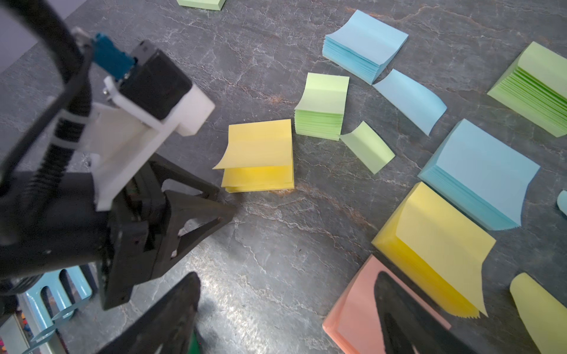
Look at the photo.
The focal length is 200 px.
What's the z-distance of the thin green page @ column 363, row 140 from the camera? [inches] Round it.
9 inches

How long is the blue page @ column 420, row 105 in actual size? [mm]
75 millimeters

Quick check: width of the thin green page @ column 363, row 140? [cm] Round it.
3 centimeters

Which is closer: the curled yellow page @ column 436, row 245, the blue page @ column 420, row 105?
the curled yellow page

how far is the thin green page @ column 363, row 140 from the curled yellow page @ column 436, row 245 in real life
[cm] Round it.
12 centimeters

